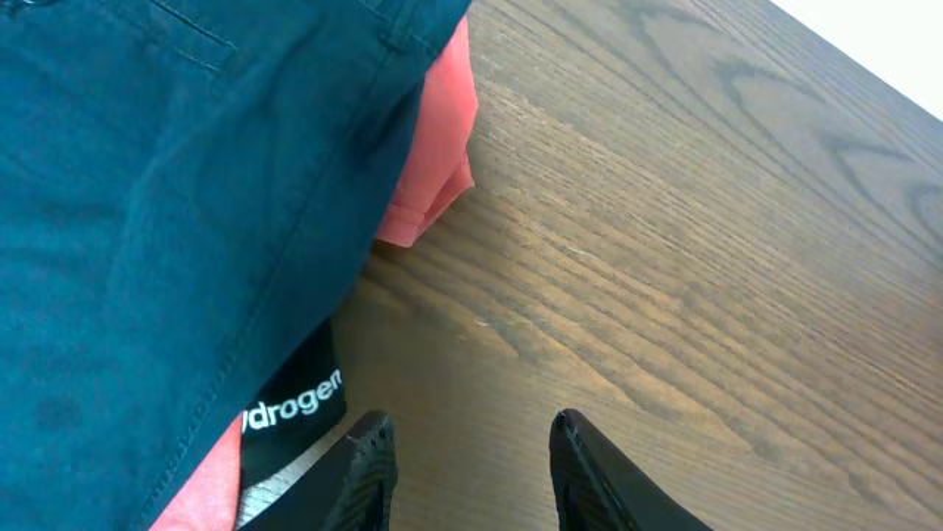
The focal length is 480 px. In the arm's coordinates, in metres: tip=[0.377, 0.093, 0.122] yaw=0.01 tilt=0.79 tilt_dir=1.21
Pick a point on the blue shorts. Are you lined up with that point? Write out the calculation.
Blue shorts: at (164, 221)
Going straight down, the gripper lands at: (370, 413)
Offset right in the image ≈ -0.080 m
Offset up in the image ≈ 0.064 m
Image right, in the arm's axes = (cos(yaw), sin(yaw)) = (cos(0.01), sin(0.01)) = (1.000, 0.010)
Image up, in the arm's axes = (-sin(yaw), cos(yaw)) = (-0.010, 1.000)
Move = offset right × image right + offset up × image up = -0.080 × (1.000, 0.010) + 0.064 × (-0.010, 1.000) = (-0.081, 0.063) m
Goal = tip + move = (0.377, 0.093) + (-0.081, 0.063) = (0.296, 0.156) m
Distance to move = √((-0.081)² + 0.063²) = 0.103 m
Lined up (within 0.02 m)? 0.103 ≥ 0.02, so no
